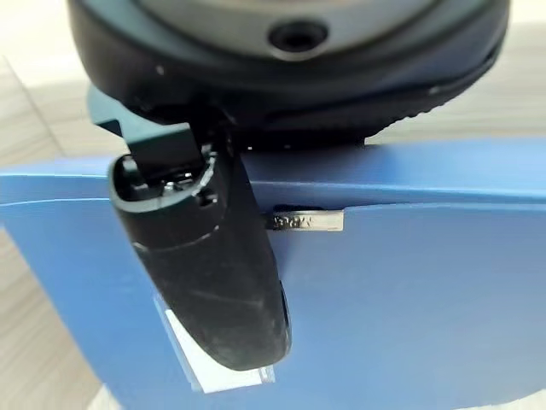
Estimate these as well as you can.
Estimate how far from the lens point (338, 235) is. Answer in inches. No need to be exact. 4 inches
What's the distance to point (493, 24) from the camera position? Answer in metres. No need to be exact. 0.04 metres
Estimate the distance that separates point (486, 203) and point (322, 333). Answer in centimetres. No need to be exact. 9 centimetres
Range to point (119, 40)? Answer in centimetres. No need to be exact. 4 centimetres
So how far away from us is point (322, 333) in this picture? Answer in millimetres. 124 millimetres
